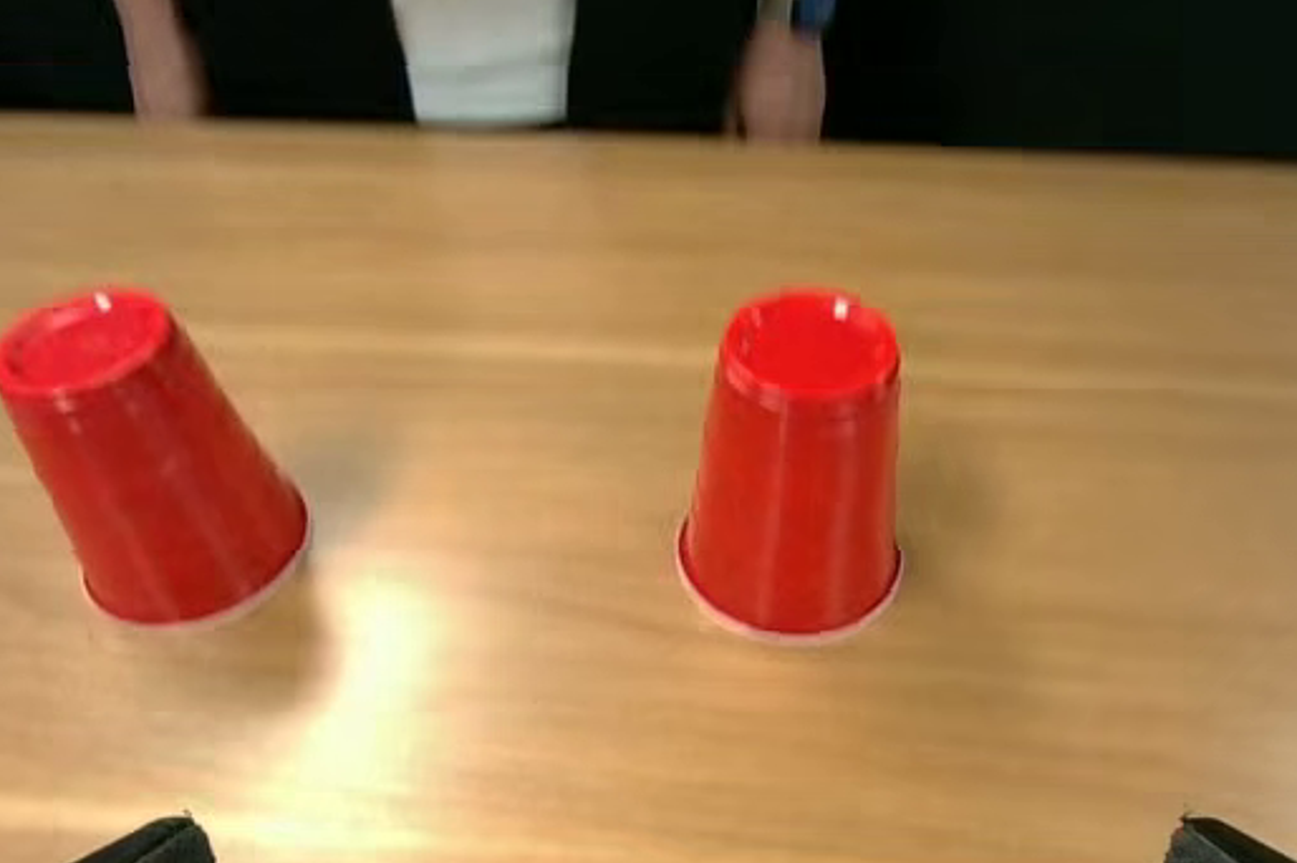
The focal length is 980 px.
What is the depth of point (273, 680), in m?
0.383
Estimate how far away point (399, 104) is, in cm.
73.1
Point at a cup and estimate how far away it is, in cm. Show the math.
Location: (180, 516)
Opposite edges: (82, 296), (225, 613)
Size in the image = √((225 - 82)² + (613 - 296)²) = 348 px
Physical size ≈ 13.4 cm
Distance from the camera = focal length × physical size / size in the image = 980 × 13.4 / 348 = 37.7 cm
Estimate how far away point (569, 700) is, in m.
0.375
